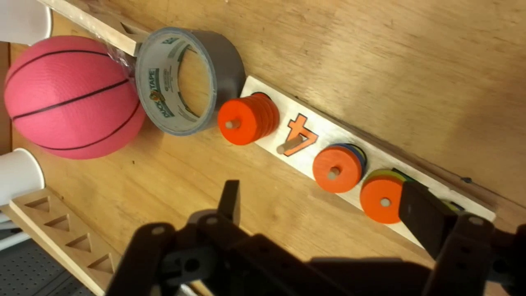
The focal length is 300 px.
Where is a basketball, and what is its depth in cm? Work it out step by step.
Pixel: (71, 99)
Opposite edges: (49, 37), (93, 158)
Size in the image = √((93 − 49)² + (158 − 37)²) = 129 px
Physical size ≈ 11.3 cm
Distance = focal length × physical size / size in the image = 300 × 11.3 / 129 = 26.3 cm
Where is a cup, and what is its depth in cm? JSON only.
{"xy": [18, 174], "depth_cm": 46.7}
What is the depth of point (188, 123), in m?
0.287
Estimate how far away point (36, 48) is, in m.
0.258
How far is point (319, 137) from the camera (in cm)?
25.0
